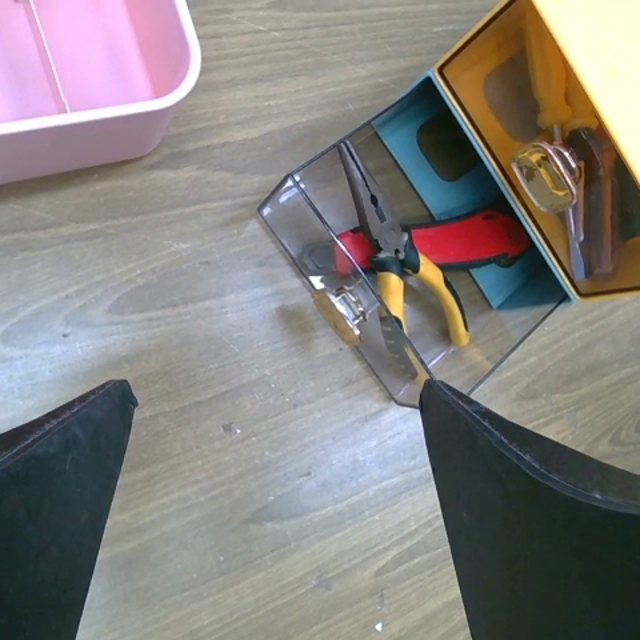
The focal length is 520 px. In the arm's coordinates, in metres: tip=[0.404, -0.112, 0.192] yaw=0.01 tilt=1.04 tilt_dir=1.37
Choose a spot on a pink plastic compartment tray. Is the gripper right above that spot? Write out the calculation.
Pink plastic compartment tray: at (39, 139)
Going straight down, the gripper lands at: (188, 393)
Offset right in the image ≈ -0.079 m
Offset up in the image ≈ 0.112 m
Image right, in the arm's axes = (cos(yaw), sin(yaw)) = (cos(0.01), sin(0.01)) = (1.000, 0.010)
Image up, in the arm's axes = (-sin(yaw), cos(yaw)) = (-0.010, 1.000)
Move = offset right · image right + offset up · image up = -0.079 · (1.000, 0.010) + 0.112 · (-0.010, 1.000) = (-0.080, 0.111) m
Target = tip + move = (0.404, -0.112) + (-0.080, 0.111) = (0.324, -0.001) m
Distance to move = √((-0.080)² + 0.111²) = 0.137 m
Lined up (within 0.02 m)? 0.137 ≥ 0.02, so no
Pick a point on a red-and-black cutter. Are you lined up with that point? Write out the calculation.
Red-and-black cutter: at (451, 242)
Going straight down, the gripper lands at: (188, 393)
Offset right in the image ≈ 0.165 m
Offset up in the image ≈ 0.098 m
Image right, in the arm's axes = (cos(yaw), sin(yaw)) = (cos(0.01), sin(0.01)) = (1.000, 0.010)
Image up, in the arm's axes = (-sin(yaw), cos(yaw)) = (-0.010, 1.000)
Move = offset right · image right + offset up · image up = 0.165 · (1.000, 0.010) + 0.098 · (-0.010, 1.000) = (0.164, 0.100) m
Target = tip + move = (0.404, -0.112) + (0.164, 0.100) = (0.568, -0.012) m
Distance to move = √(0.164² + 0.100²) = 0.192 m
Lined up (within 0.02 m)? 0.192 ≥ 0.02, so no
